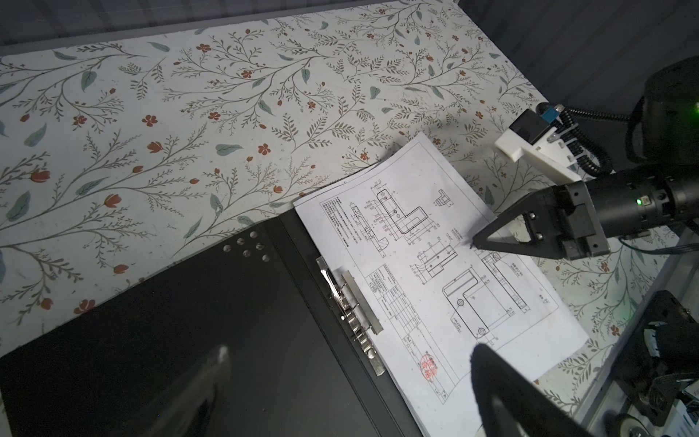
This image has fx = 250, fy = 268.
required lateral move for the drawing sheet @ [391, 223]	right
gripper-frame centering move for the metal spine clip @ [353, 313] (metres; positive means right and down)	[0.006, 0.123]
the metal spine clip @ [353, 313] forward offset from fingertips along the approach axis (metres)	0.139
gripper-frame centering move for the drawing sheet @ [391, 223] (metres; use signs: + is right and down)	[0.059, 0.065]
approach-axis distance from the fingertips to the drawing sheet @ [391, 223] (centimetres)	22.9
